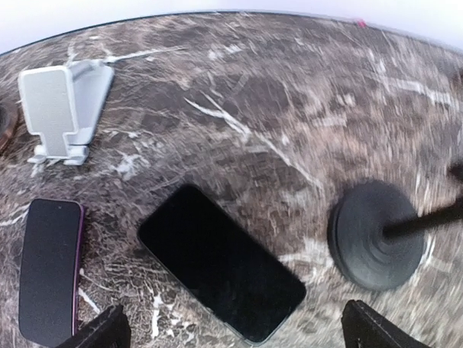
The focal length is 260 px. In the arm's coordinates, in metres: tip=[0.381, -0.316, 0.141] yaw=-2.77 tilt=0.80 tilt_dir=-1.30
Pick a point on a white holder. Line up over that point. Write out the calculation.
White holder: at (63, 97)
Spot straight below the gripper: (222, 300)
Offset right in the image ≈ -0.150 m
Offset up in the image ≈ 0.166 m
Image right, in the arm's axes = (cos(yaw), sin(yaw)) = (cos(-2.77), sin(-2.77)) = (-0.932, -0.363)
Image up, in the arm's axes = (-sin(yaw), cos(yaw)) = (0.363, -0.932)
Move = offset right · image right + offset up · image up = -0.150 · (-0.932, -0.363) + 0.166 · (0.363, -0.932) = (0.200, -0.100) m
Goal = tip + move = (0.381, -0.316) + (0.200, -0.100) = (0.581, -0.416) m
Distance to move = √(0.200² + (-0.100)²) = 0.224 m
Lined up to begin with (within 0.02 m)? 0.224 ≥ 0.02, so no
